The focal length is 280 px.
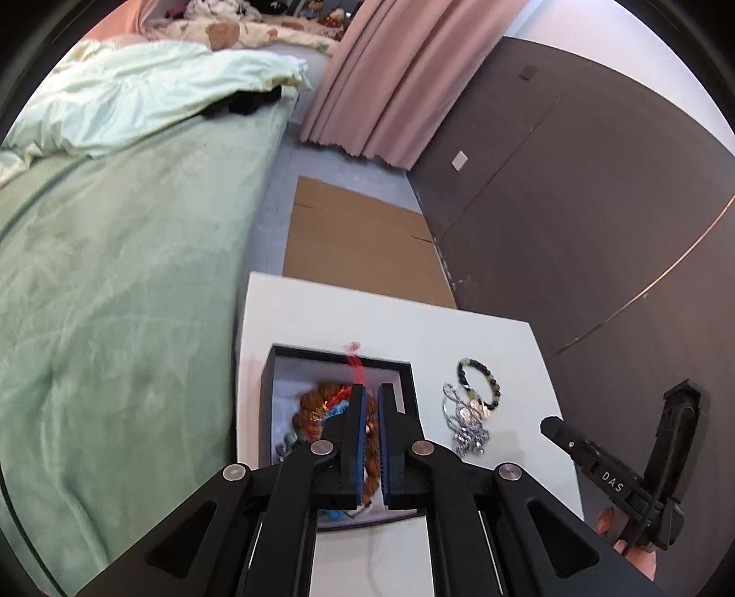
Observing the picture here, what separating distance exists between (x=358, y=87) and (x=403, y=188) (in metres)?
0.670

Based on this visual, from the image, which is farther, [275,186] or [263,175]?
[275,186]

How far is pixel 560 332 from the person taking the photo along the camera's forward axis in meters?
0.699

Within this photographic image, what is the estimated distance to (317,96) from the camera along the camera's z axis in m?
1.089

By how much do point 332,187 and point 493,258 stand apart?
0.801 meters

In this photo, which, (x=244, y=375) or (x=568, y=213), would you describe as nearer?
(x=244, y=375)

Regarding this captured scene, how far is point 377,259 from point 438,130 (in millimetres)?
1014

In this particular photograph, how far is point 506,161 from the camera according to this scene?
0.935m

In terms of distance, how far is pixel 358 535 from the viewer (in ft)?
0.580

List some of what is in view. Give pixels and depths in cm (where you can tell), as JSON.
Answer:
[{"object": "black jewelry box", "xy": [340, 359], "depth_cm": 19.9}, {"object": "dark wall", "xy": [596, 207], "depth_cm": 59.1}, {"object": "green bed", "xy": [115, 276]}]

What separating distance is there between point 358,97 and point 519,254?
1118 mm

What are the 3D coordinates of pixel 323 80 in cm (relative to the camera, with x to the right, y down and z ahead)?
(-23.1, -119.0, 102.0)

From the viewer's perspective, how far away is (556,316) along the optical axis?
2.353ft

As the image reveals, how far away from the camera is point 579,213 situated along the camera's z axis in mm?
651

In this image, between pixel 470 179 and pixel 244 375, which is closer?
pixel 244 375

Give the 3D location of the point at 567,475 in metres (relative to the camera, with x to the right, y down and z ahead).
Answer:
(0.299, 0.236, 0.301)

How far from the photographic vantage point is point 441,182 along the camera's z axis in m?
1.330

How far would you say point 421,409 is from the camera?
0.270m
